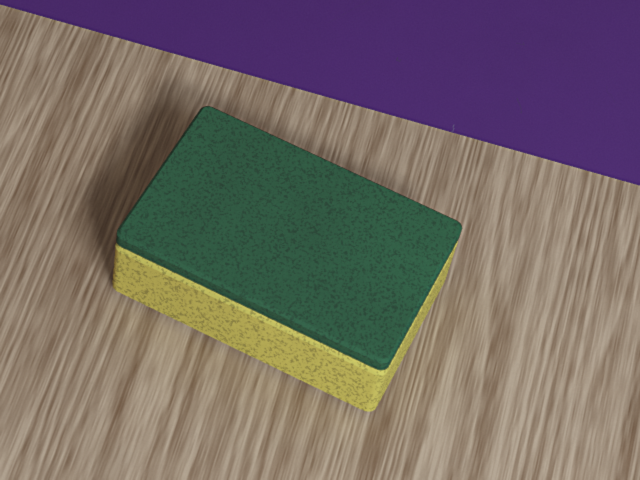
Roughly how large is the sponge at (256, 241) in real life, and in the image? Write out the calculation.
Real size: about 9.3 cm
Endpoints: (146, 188), (422, 321)
Apparent size = sqrt((422 - 146)^2 + (321 - 188)^2) = 306 px
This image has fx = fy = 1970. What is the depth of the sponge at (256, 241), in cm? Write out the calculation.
Distance = focal length * real size / apparent size = 1970 * 9.3 / 306 = 59.9 cm
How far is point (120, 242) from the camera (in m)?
0.592
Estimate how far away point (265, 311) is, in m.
0.584
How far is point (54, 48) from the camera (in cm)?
66.8
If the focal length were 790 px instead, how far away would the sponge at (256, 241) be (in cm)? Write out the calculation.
Distance = focal length * real size / apparent size = 790 * 9.3 / 306 = 24.0 cm
